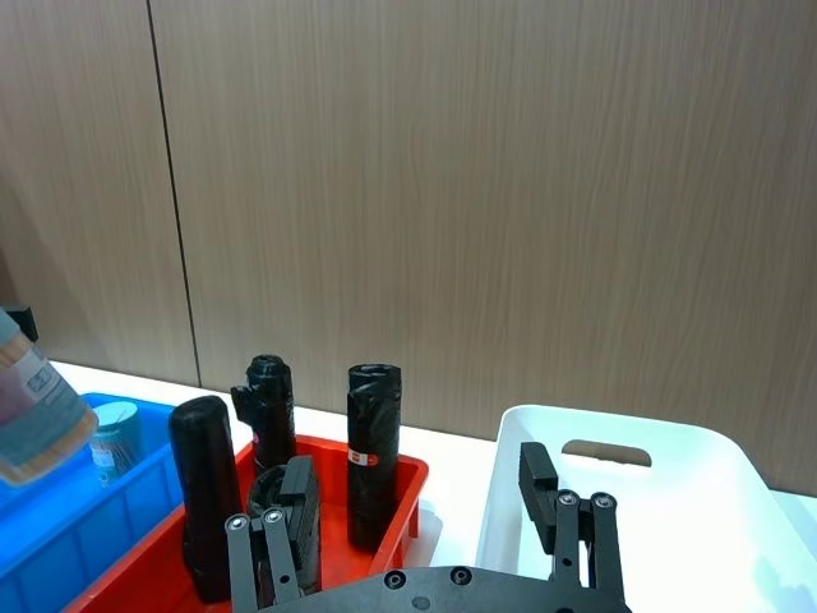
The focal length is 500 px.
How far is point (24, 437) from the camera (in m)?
0.22
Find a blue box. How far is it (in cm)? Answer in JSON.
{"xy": [67, 526], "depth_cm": 37.6}
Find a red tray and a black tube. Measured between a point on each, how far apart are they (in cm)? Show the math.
Red tray: at (148, 580), depth: about 35.9 cm
Black tube: at (373, 399), depth: about 41.1 cm
Gap across the image: about 20.1 cm
Depth gap = 41.1 - 35.9 = 5.2 cm
Distance = sqrt(gap across the image^2 + depth gap^2) = sqrt(20.1^2 + 5.2^2) = 20.8 cm
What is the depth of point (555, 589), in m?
0.11
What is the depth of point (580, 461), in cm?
58.0
